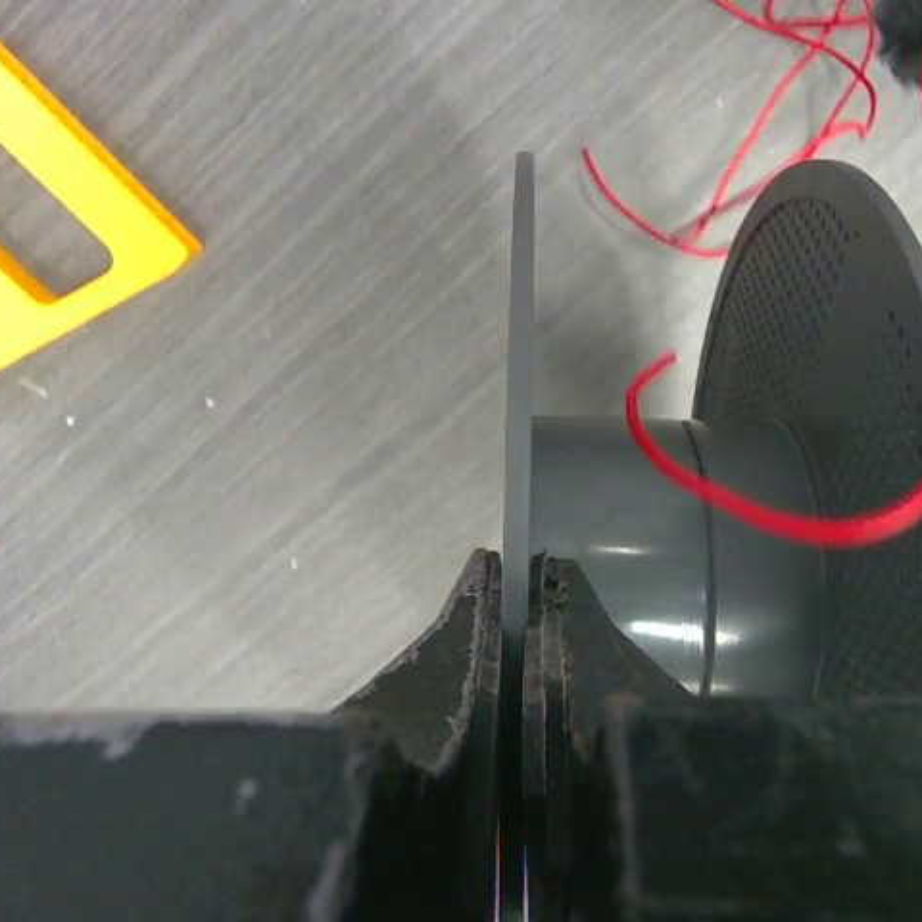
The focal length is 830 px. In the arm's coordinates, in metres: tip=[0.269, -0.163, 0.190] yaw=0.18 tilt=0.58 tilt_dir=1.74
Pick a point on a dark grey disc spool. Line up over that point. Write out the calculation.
Dark grey disc spool: pixel (773, 619)
Going straight down, the gripper lands at: (526, 516)
Gap right in the image ≈ 0.050 m
Gap up in the image ≈ -0.018 m
Image right, in the arm's axes = (cos(yaw), sin(yaw)) = (cos(0.18), sin(0.18)) = (0.984, 0.179)
Image up, in the arm's axes = (-sin(yaw), cos(yaw)) = (-0.179, 0.984)
Move = gap right * image right + gap up * image up = 0.050 * (0.984, 0.179) + (-0.018) * (-0.179, 0.984) = (0.052, -0.009) m
Goal = tip + move = (0.269, -0.163) + (0.052, -0.009) = (0.321, -0.172) m
Distance to move = sqrt(0.052^2 + (-0.009)^2) = 0.053 m
Lined up before the move (within 0.02 m)? 0.053 >= 0.02, so no
